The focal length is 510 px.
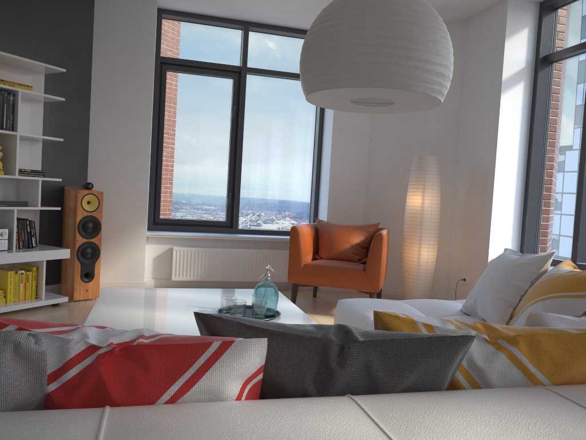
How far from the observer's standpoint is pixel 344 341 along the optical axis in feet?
3.30

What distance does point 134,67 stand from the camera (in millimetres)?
5109

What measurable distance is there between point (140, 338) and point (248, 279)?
15.4 ft

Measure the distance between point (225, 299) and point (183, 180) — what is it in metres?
3.42

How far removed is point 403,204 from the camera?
5.62 metres

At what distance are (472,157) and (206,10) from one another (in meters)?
3.18

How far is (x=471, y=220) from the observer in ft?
16.5

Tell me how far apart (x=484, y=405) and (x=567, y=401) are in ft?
0.61

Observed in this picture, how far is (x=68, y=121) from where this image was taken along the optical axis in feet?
15.8

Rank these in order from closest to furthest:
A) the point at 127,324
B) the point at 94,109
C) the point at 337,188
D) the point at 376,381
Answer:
the point at 376,381, the point at 127,324, the point at 94,109, the point at 337,188

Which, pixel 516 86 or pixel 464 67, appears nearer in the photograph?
pixel 516 86

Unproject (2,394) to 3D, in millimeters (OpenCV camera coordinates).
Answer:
(-454, 272, 793)

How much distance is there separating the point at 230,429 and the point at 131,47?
5046mm

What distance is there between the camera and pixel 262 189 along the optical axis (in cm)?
600

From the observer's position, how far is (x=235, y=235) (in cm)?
565

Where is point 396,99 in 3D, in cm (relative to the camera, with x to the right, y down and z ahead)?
(40, -46, 195)

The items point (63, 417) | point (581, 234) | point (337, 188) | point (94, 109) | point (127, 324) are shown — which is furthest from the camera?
point (337, 188)

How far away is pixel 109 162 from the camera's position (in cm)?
510

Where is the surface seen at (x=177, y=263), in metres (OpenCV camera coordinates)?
(-1.23, 0.46, 5.37)

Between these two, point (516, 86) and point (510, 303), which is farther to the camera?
point (516, 86)

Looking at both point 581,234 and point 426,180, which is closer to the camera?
point 581,234

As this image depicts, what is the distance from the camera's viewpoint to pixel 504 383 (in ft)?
3.50

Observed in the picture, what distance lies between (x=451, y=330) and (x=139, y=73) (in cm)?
477
